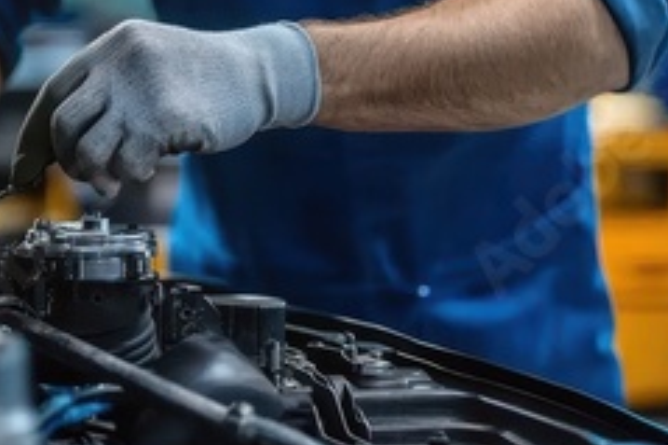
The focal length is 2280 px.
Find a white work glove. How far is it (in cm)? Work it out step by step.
Pixel: (166, 99)
Endpoints: (20, 138), (317, 60)
Apparent size = √((317 − 20)² + (138 − 60)²) = 307 px
True size ≈ 21.3 cm
Distance from the camera = focal length × true size ÷ apparent size = 2280 × 21.3 ÷ 307 = 158.2 cm
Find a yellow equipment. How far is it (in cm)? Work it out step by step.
Pixel: (652, 256)
Endpoints: (647, 130), (661, 410)
Apparent size = √((661 − 647)² + (410 − 130)²) = 280 px
True size ≈ 58.5 cm
Distance from the camera = focal length × true size ÷ apparent size = 2280 × 58.5 ÷ 280 = 476.4 cm
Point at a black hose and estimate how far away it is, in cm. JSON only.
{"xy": [191, 404], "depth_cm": 129.4}
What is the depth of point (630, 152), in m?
4.76
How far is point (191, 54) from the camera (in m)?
1.59
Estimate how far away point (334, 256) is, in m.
1.94
